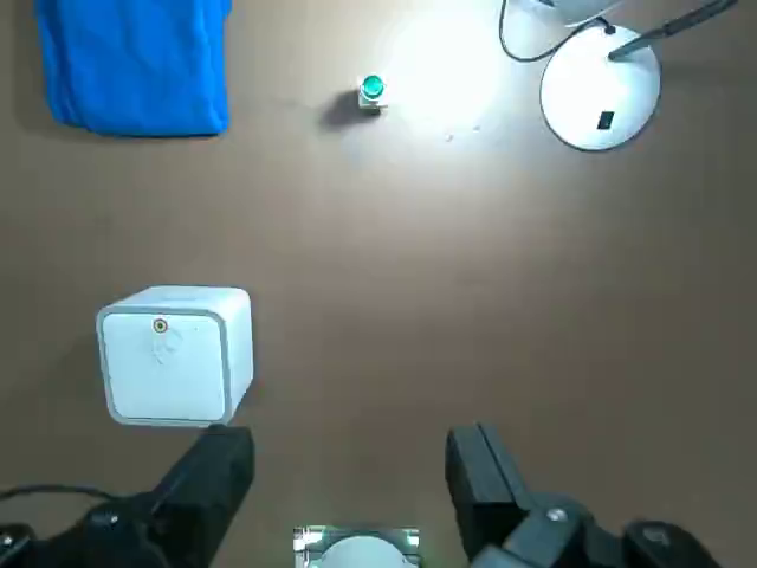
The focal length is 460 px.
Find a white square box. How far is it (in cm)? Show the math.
Location: (174, 342)
Edges: (175, 286), (175, 425)
Apparent span = 425 - 286 = 139 px
True span ≈ 17.0 cm
Distance from the camera = focal length * true span / apparent span = 460 * 17.0 / 139 = 56.3 cm
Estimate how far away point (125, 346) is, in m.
0.517
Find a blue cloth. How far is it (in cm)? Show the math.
Location: (133, 65)
Edges: (44, 68), (222, 68)
Apparent span = 222 - 44 = 178 px
True span ≈ 21.2 cm
Distance from the camera = focal length * true span / apparent span = 460 * 21.2 / 178 = 54.8 cm
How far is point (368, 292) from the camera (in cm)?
62.0
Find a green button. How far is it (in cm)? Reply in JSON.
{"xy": [371, 85], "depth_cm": 48.4}
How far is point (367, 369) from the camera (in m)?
0.650
